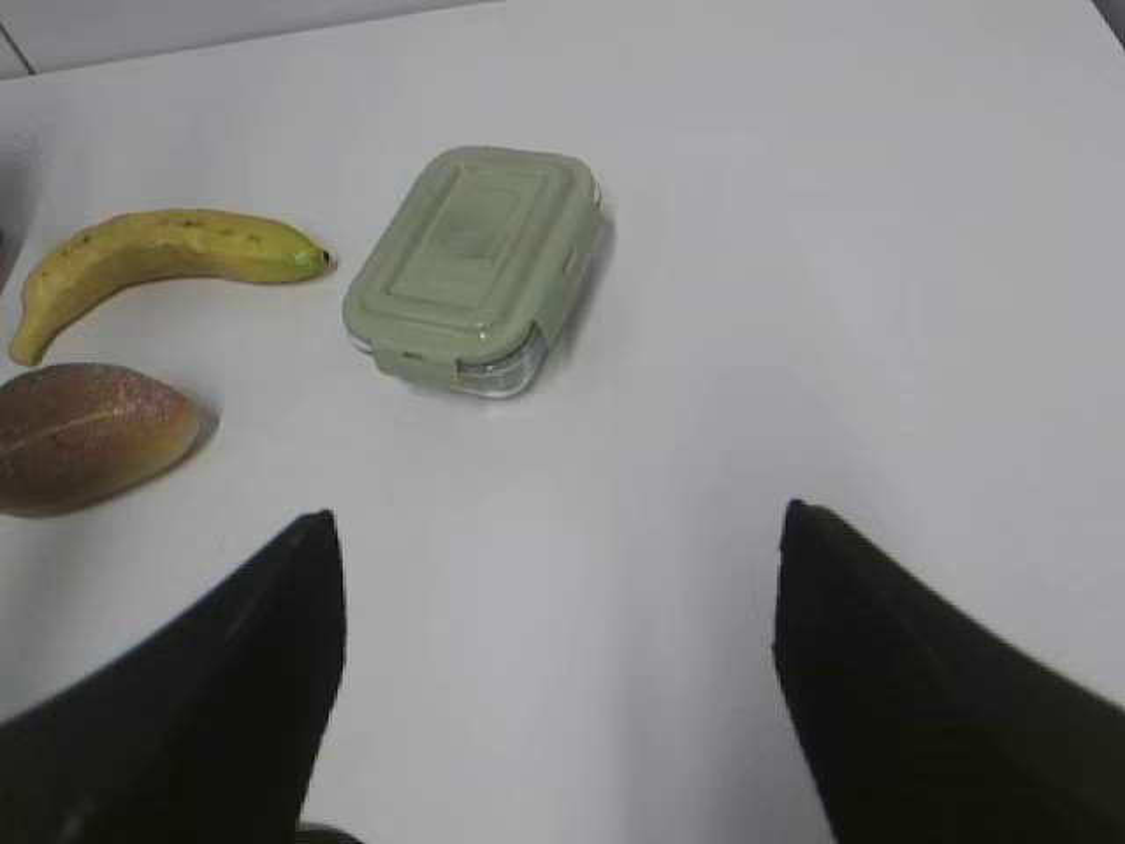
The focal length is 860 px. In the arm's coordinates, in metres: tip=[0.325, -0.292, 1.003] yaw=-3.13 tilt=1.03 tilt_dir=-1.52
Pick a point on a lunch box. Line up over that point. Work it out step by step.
Lunch box: pixel (471, 264)
Where the gripper would land: (598, 829)
Offset right in the image: about -0.050 m
Offset up in the image: about 0.242 m
Image right, in the arm's axes = (cos(yaw), sin(yaw)) = (cos(-3.13), sin(-3.13)) = (-1.000, -0.012)
Image up, in the arm's axes = (-sin(yaw), cos(yaw)) = (0.012, -1.000)
Move = offset right * image right + offset up * image up = -0.050 * (-1.000, -0.012) + 0.242 * (0.012, -1.000) = (0.053, -0.241) m
Goal = tip + move = (0.325, -0.292) + (0.053, -0.241) = (0.378, -0.533) m
Distance to move = sqrt(0.053^2 + (-0.241)^2) = 0.247 m
Lined up already (within 0.02 m)? 0.247 >= 0.02, so no
